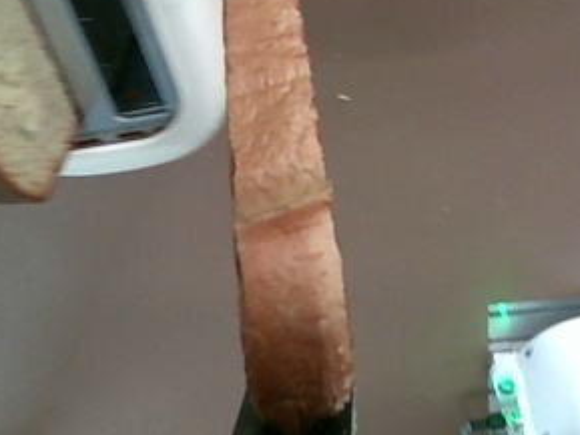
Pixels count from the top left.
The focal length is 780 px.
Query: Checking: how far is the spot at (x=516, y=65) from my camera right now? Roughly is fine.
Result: The camera is 519mm from the spot at (x=516, y=65).
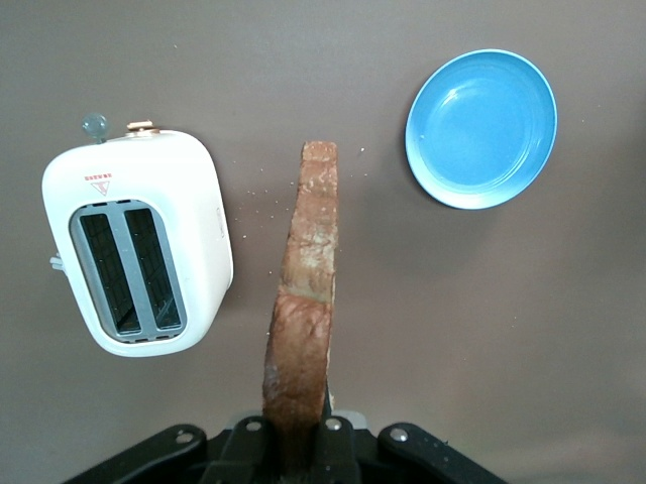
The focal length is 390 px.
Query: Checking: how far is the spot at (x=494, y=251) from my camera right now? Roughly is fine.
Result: The camera is 580mm from the spot at (x=494, y=251).
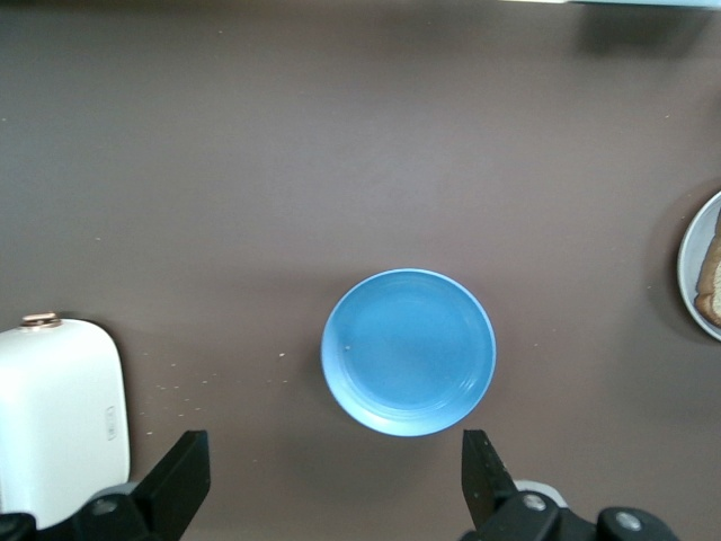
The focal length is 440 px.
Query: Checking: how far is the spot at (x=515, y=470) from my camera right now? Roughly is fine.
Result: The camera is 539mm from the spot at (x=515, y=470).
